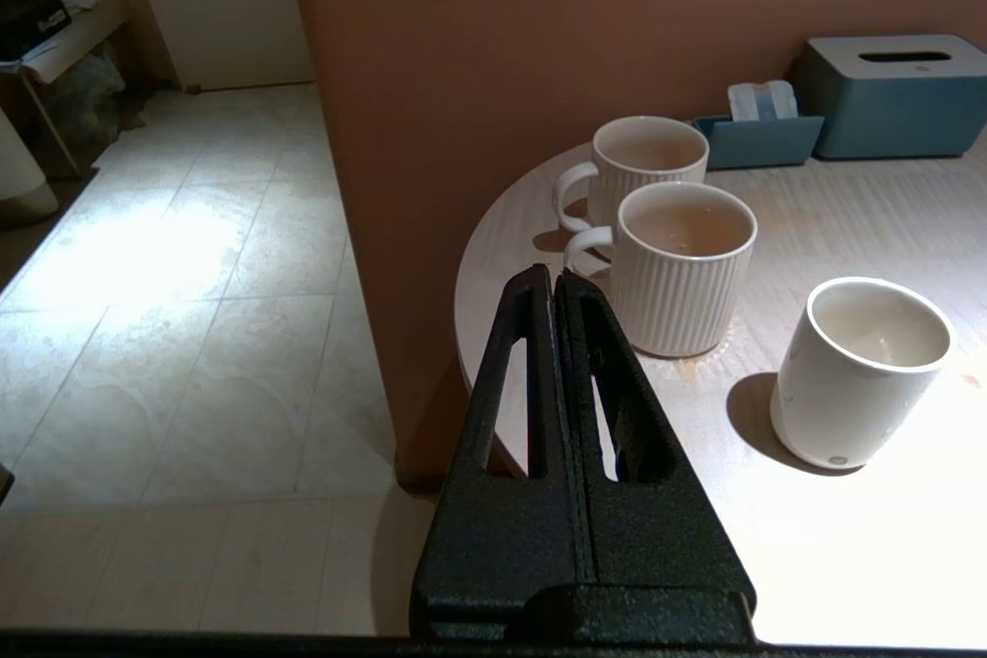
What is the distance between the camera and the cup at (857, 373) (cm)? 32.7 cm or so.
